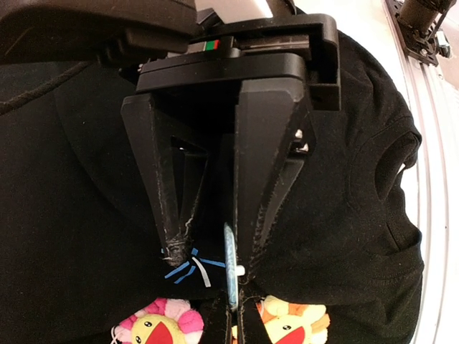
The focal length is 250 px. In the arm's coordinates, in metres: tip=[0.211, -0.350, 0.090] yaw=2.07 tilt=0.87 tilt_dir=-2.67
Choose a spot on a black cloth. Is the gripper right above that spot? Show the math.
Black cloth: pixel (82, 264)
Going straight down, the gripper lands at: (229, 289)
Gap right in the picture ≈ -0.117 m
Gap up in the picture ≈ 0.011 m
Picture right, in the arm's axes = (cos(yaw), sin(yaw)) = (cos(2.07), sin(2.07)) = (-0.479, 0.878)
Picture up, in the arm's axes = (-sin(yaw), cos(yaw)) = (-0.878, -0.479)
Move = gap right × picture right + gap up × picture up = -0.117 × (-0.479, 0.878) + 0.011 × (-0.878, -0.479) = (0.046, -0.108) m
Goal = tip + move = (0.211, -0.350) + (0.046, -0.108) = (0.257, -0.458) m
Length of the move = √(0.046² + (-0.108)²) = 0.117 m
Lined up (within 0.02 m)? 0.117 ≥ 0.02, so no
